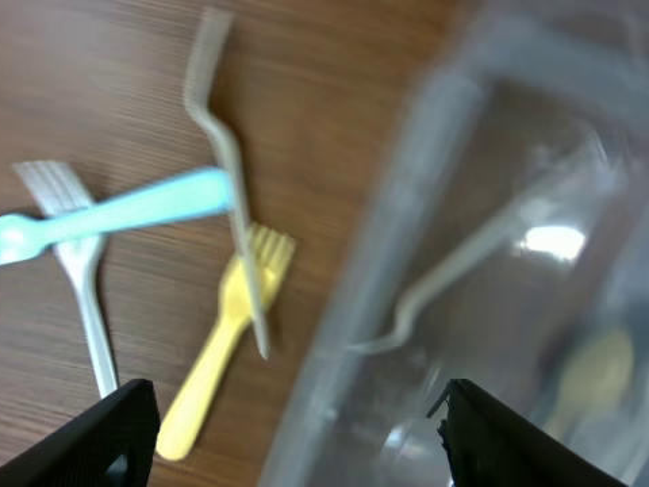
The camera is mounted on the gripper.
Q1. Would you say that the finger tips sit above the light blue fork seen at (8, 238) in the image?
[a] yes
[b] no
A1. b

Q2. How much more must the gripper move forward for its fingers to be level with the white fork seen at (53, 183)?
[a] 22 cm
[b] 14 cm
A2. b

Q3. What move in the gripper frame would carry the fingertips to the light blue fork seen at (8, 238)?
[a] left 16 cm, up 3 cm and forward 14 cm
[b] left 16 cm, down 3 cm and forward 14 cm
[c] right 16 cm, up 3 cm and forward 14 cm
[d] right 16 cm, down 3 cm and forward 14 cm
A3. b

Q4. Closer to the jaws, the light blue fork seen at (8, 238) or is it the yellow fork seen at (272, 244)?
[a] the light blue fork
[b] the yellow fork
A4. b

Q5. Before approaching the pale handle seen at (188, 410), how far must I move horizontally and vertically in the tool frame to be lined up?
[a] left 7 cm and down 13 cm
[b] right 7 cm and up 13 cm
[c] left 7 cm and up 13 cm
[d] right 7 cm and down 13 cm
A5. a

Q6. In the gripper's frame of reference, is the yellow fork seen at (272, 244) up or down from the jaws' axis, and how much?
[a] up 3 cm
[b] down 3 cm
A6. b

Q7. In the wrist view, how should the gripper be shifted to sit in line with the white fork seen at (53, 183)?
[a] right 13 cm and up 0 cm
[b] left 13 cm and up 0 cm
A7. b

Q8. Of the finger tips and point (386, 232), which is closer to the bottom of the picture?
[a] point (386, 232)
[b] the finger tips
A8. b

